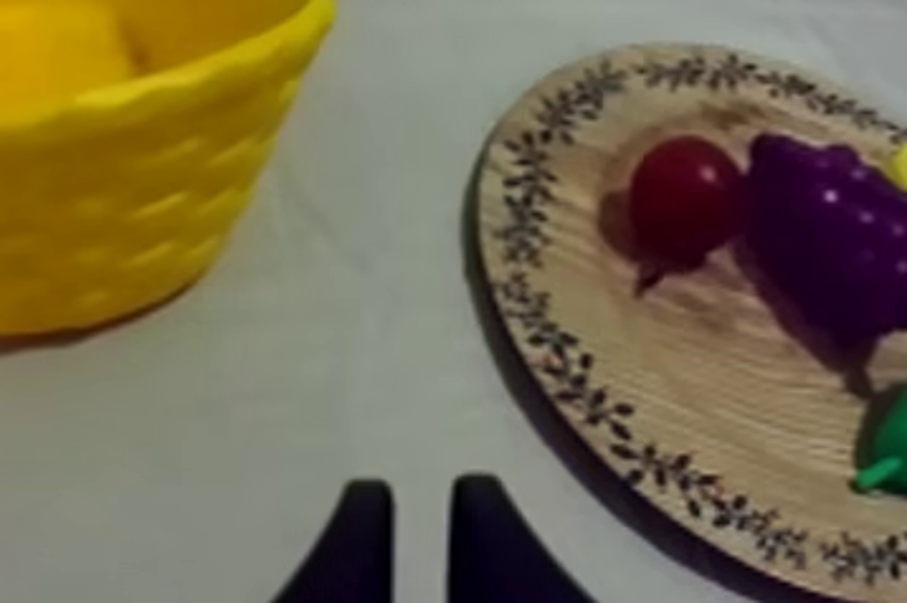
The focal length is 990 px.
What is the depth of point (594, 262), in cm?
39.4
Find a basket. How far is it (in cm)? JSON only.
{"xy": [41, 13], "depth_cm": 44.3}
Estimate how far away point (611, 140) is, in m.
0.448
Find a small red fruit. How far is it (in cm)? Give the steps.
Pixel: (687, 183)
Endpoints: (686, 138), (686, 264)
Size in the image = 264 - 138 = 126 px
Physical size ~ 5.3 cm
Distance from the camera = focal length * physical size / size in the image = 990 * 5.3 / 126 = 41.6 cm
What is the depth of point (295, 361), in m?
0.345
